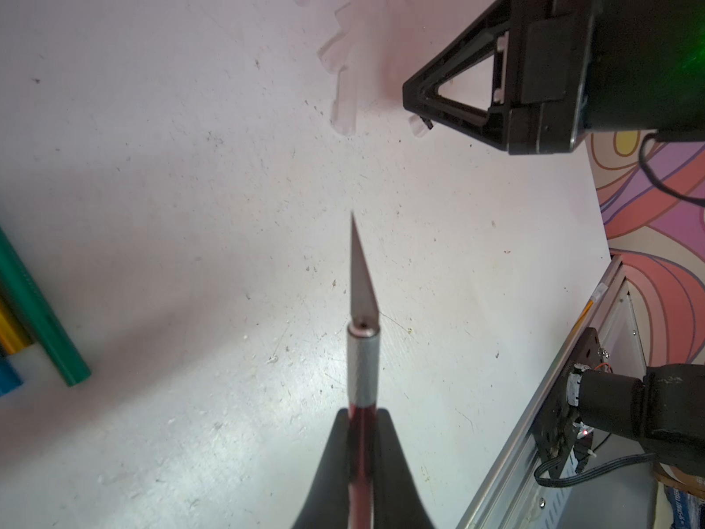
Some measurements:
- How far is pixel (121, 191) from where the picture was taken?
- 133 mm.
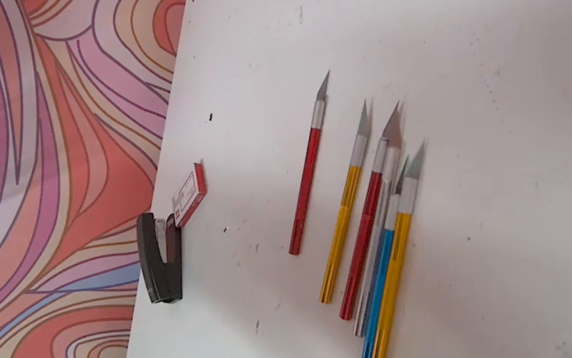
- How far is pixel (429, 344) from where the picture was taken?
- 271 mm.
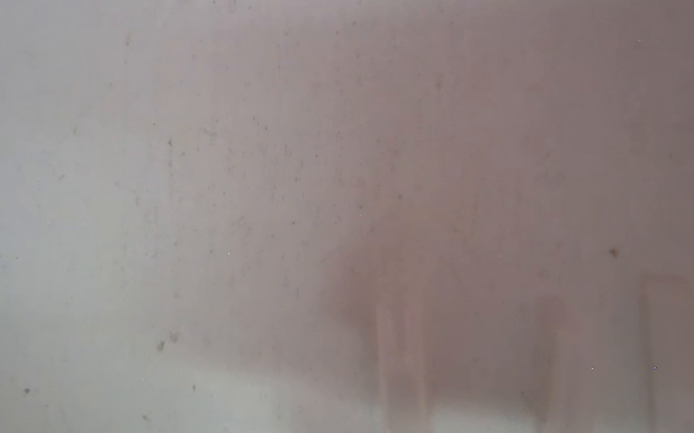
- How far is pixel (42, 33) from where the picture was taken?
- 146 mm.
